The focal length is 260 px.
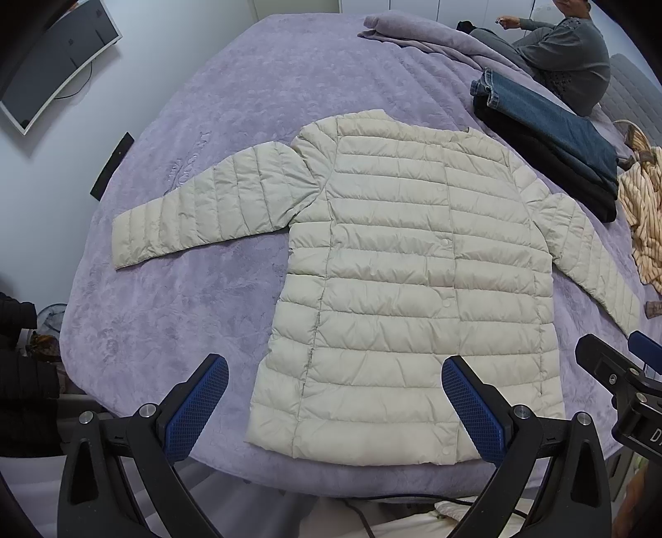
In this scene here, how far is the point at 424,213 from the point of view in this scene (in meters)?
0.327

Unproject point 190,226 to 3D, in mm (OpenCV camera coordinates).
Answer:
(-230, -89, 359)

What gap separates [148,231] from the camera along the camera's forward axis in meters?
0.364

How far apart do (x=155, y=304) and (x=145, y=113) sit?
3.159ft

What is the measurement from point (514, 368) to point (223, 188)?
49.6 cm

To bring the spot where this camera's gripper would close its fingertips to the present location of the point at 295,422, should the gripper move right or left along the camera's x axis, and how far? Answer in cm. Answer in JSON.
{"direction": "left", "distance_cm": 3.9}

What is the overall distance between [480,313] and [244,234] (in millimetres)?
336

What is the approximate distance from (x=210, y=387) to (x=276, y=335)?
0.196m

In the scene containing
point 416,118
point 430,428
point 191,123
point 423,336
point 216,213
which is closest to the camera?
point 430,428

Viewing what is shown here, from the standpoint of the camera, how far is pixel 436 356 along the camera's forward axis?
272 mm

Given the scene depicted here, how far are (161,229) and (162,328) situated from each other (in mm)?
172

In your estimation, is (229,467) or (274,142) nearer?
(229,467)

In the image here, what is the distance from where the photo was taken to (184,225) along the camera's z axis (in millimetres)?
361

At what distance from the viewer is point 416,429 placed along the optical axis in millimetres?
226

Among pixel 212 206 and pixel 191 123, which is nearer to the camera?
pixel 212 206

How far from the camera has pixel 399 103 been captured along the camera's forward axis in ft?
1.409

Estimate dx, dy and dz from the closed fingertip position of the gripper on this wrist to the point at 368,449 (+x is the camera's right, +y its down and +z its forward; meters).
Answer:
(0.036, 0.134, 0.084)

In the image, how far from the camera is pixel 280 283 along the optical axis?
0.329 m

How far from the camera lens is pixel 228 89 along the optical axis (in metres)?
0.508

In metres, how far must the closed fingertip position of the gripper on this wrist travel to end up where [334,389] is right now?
0.154

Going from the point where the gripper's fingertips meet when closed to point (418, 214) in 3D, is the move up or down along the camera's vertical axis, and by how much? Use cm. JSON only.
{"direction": "up", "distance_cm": 12.7}

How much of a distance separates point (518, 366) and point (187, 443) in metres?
0.348

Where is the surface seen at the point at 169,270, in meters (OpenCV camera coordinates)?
(-0.266, -0.019, 0.354)

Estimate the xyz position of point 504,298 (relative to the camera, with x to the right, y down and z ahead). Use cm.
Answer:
(22.7, 2.2, 28.2)

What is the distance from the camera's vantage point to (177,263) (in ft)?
1.168

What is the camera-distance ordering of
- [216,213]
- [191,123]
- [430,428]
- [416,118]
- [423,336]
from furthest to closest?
[191,123], [416,118], [216,213], [423,336], [430,428]
